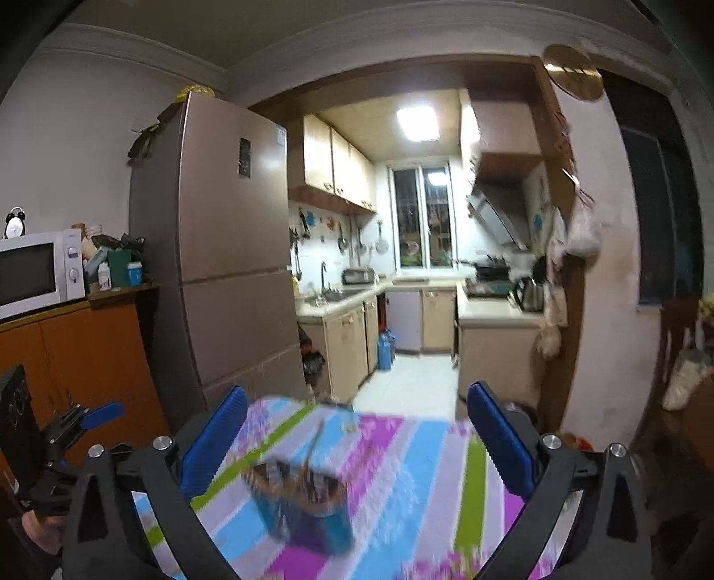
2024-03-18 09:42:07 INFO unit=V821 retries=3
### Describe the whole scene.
A table with a colorful striped cloth and a container stands in front of an opening into a small, lit kitchen. A tall fridge and a microwave on a wooden cabinet are on the left, while the kitchen has pale cabinets, a sink and a window. Parts of a gripper with blue pads show at the edges.

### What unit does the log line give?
The log line gives the unit as V821.

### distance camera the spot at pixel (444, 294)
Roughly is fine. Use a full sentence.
The spot at pixel (444, 294) is at a depth of 276 centimeters.

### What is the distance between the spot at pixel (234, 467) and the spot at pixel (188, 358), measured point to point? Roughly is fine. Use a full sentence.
The straight-line distance between the spot at pixel (234, 467) and the spot at pixel (188, 358) is 46 centimeters.

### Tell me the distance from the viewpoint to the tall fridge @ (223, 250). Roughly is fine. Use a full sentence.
The z-distance from the camera to the tall fridge @ (223, 250) is 86 centimeters.

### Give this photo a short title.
Small kitchen beyond a striped tablecloth

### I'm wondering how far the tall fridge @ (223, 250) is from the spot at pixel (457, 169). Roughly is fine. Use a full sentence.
The estimated distance from the tall fridge @ (223, 250) to the spot at pixel (457, 169) is 300 centimeters.

